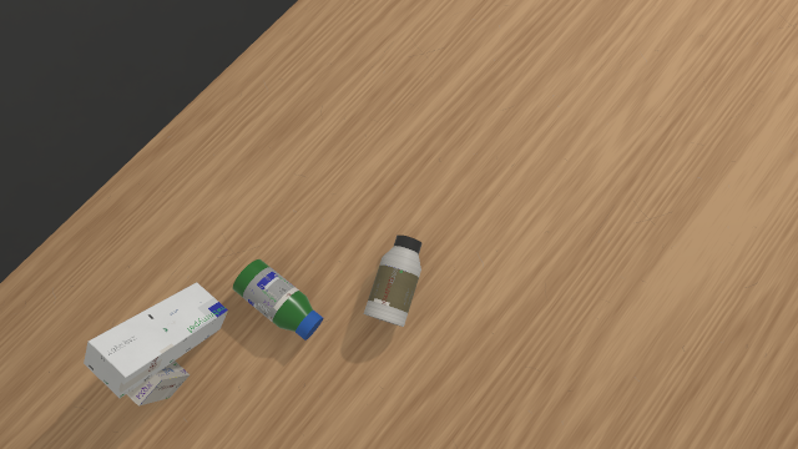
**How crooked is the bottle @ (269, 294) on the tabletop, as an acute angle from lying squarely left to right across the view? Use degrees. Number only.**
37

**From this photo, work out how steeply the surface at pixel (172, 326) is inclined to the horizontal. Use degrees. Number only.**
48

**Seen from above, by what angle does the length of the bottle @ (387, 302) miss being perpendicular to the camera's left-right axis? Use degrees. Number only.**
18

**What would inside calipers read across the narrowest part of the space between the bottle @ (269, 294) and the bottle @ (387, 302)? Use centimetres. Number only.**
4.4

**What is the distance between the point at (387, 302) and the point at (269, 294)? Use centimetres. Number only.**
12.3

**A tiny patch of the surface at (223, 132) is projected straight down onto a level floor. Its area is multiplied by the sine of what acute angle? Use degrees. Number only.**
90

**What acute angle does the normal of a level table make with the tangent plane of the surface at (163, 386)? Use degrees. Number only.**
1

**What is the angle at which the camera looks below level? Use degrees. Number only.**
76

